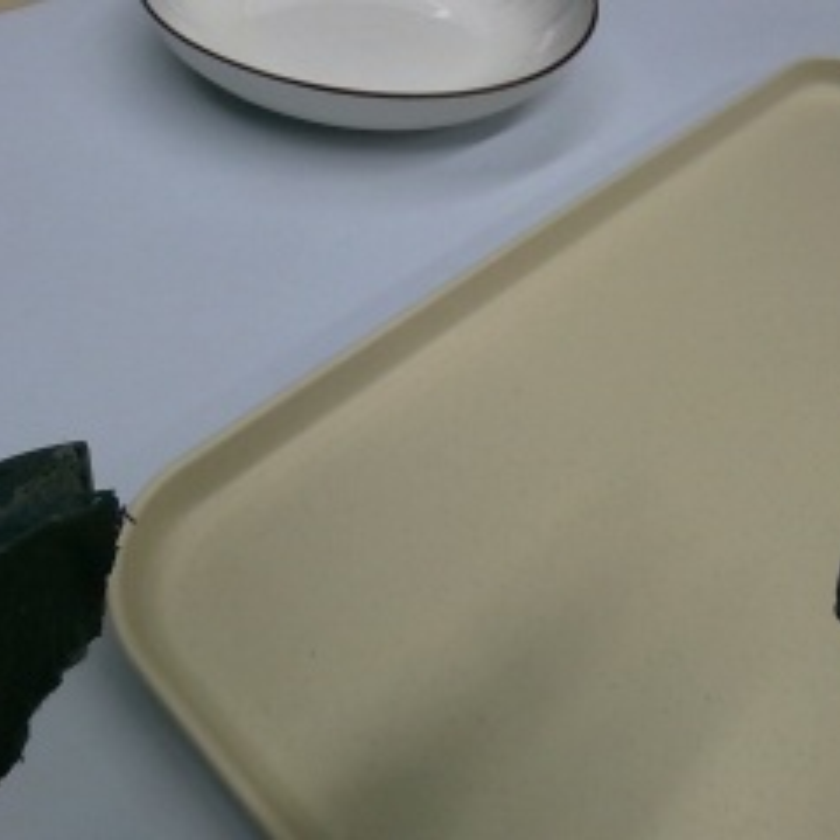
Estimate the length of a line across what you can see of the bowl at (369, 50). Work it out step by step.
True size ≈ 13.8 cm
Edge pixels: (187, 66), (568, 66)
Size in the image = 568 - 187 = 381 px
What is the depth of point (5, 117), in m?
0.286
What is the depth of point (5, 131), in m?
0.281
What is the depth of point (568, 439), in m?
0.211
